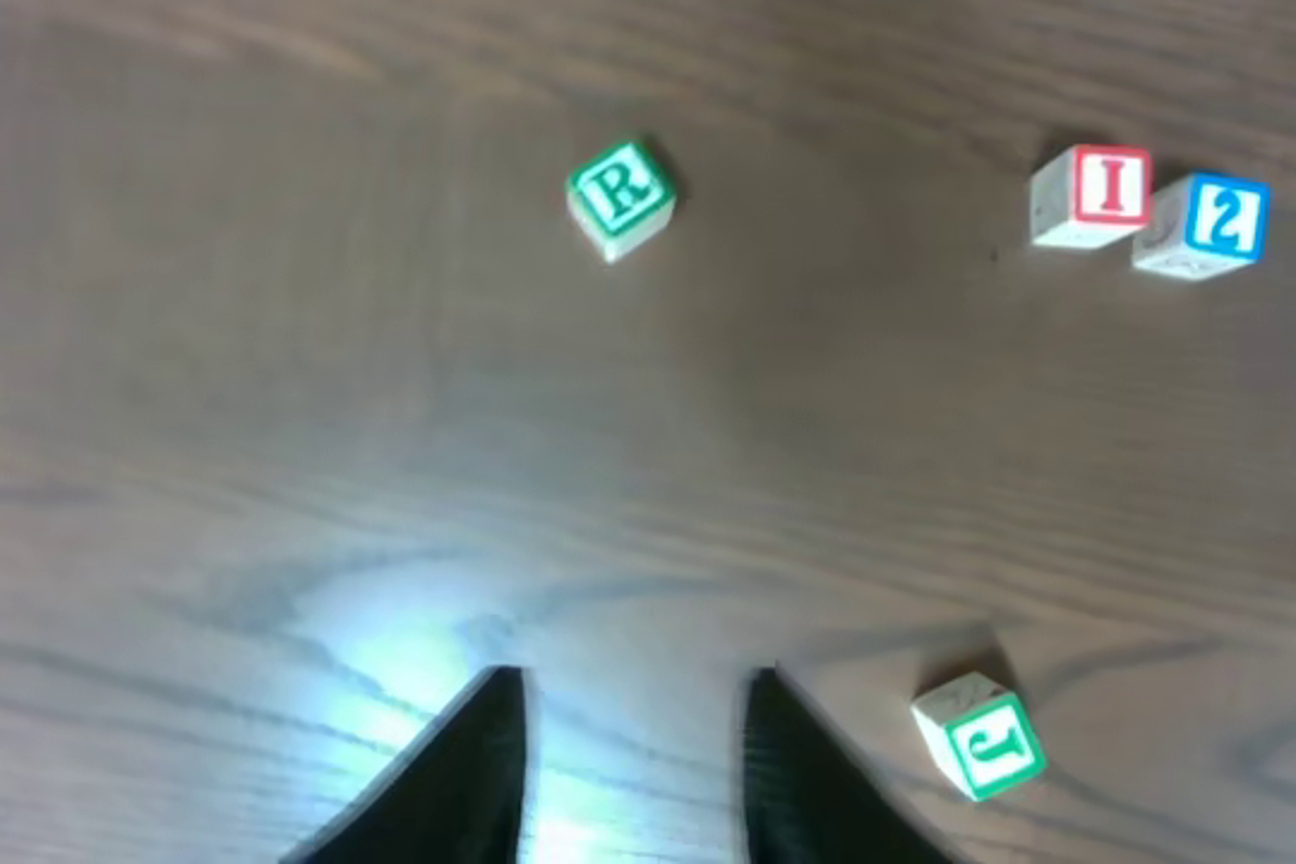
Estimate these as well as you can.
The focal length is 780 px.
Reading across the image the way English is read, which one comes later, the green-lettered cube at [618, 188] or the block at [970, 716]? the block
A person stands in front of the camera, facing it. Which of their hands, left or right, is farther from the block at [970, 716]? right
